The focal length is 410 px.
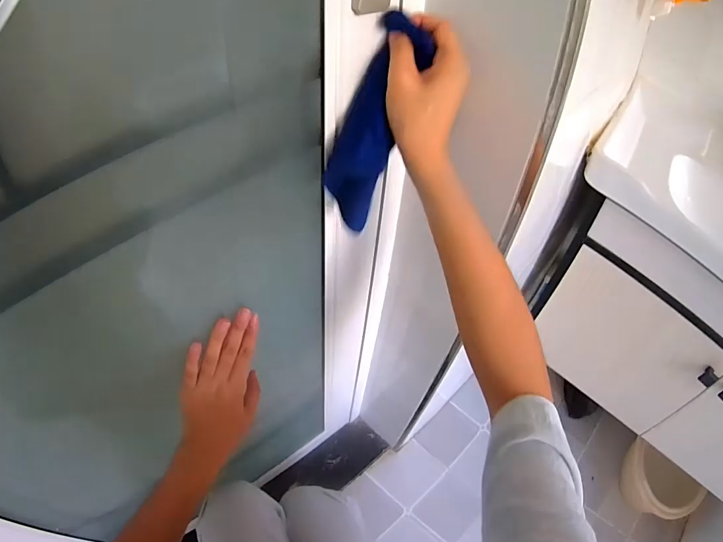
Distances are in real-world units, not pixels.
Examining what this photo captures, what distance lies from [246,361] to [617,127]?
0.62 meters

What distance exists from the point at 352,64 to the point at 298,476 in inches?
34.64

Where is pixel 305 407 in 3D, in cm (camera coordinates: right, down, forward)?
(-9.3, 24.3, 68.5)

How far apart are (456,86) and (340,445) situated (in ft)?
2.79

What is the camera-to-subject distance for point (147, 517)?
0.31 meters

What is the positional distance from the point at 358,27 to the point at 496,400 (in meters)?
0.31

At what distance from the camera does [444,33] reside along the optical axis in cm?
26.2

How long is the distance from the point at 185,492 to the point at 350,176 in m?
0.34

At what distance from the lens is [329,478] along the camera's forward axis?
87.5 centimetres

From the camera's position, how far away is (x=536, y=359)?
30.5 cm

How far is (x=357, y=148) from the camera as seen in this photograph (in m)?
0.29

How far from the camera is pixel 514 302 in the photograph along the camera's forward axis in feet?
0.99

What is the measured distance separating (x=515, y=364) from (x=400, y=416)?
67.5cm

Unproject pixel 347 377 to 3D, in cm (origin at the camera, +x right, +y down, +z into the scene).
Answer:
(-2.3, 19.0, 70.9)

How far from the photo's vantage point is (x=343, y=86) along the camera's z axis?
28.4 centimetres

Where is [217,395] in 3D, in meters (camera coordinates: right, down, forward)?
(-0.138, 0.126, 0.368)

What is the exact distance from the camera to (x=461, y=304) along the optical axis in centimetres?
31.7

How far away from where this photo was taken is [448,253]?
0.31 metres
